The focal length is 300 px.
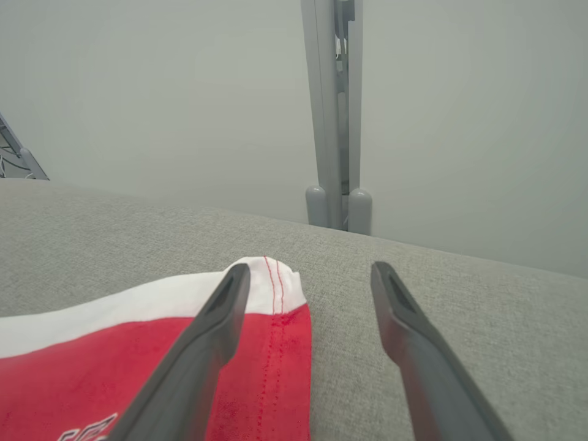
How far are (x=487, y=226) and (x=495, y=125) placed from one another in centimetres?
14.9

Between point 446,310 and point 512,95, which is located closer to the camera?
point 446,310

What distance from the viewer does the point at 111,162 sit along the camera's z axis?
757 millimetres

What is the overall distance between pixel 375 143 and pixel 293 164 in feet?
0.478

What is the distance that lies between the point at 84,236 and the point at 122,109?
46.5 centimetres

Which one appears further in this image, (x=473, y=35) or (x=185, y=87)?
(x=185, y=87)

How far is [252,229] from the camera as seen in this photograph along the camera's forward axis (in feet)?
0.805

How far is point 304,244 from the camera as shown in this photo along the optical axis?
0.725 ft

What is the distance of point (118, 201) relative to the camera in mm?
317

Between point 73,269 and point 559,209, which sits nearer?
point 73,269

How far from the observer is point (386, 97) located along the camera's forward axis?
40.5 centimetres

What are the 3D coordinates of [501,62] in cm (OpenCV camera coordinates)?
(22.3, -17.0, 32.4)

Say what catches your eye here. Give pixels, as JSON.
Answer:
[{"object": "garment", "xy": [68, 367]}]

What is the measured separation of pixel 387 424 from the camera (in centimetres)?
11.1

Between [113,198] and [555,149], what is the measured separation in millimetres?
497

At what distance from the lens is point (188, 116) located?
56.5cm

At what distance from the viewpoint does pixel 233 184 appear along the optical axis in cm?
61.6

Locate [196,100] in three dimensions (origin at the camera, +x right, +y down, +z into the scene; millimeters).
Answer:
(-164, -204, 536)
